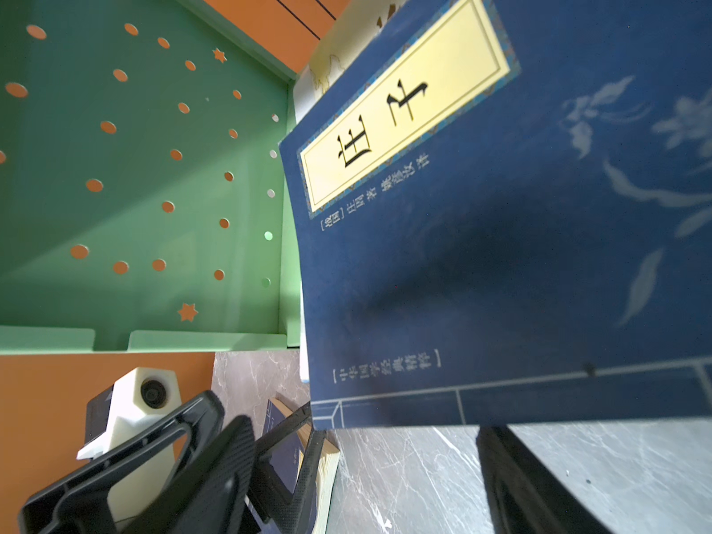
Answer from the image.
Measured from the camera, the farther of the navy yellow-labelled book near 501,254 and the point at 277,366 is the point at 277,366.
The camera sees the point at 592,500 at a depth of 7 inches.
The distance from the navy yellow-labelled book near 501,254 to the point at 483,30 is 3 inches.
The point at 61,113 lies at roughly 5 inches from the camera.
